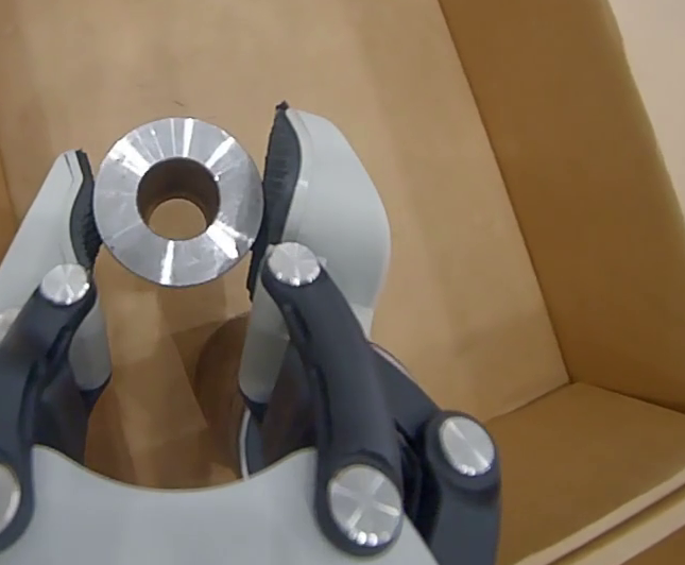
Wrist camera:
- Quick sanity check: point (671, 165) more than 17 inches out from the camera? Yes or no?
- no
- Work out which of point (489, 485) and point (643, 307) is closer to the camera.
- The closer one is point (489, 485).
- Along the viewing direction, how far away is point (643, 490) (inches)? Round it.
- Around 7 inches.
